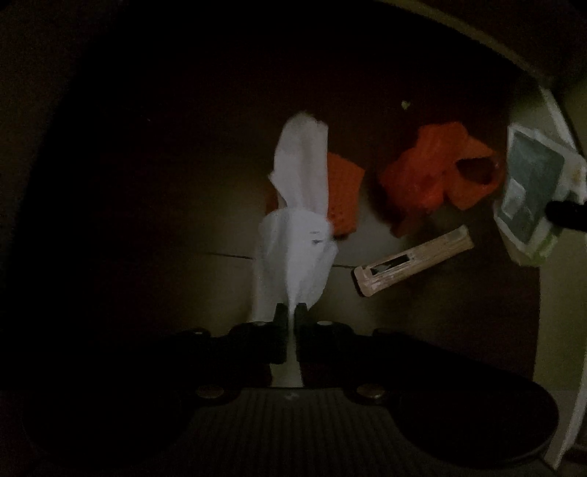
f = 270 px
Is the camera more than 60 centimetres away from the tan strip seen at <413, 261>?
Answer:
no
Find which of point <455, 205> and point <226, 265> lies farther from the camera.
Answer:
point <455, 205>
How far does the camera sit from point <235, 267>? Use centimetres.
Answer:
24.8 centimetres
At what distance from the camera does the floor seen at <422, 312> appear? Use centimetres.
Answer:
26.7 centimetres
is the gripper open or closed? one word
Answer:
closed
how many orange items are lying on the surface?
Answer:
two
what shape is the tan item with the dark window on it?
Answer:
It's a long, narrow rectangle.
